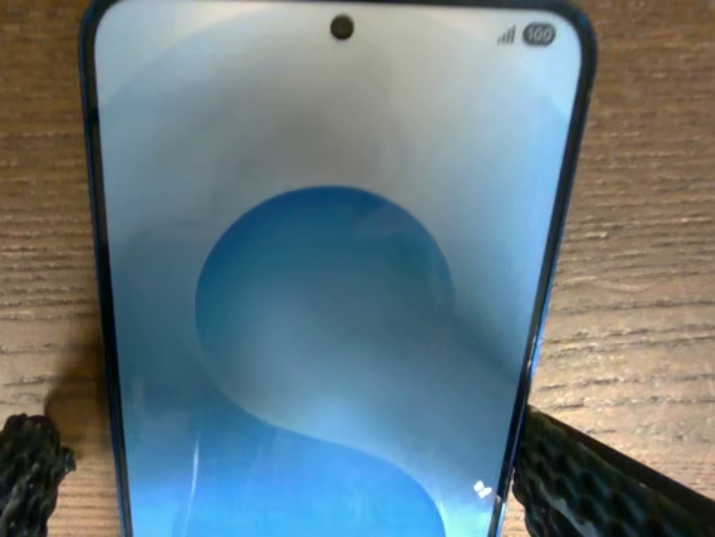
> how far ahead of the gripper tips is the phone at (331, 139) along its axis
0.8 centimetres
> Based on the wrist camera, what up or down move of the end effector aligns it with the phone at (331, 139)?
up 5.7 centimetres
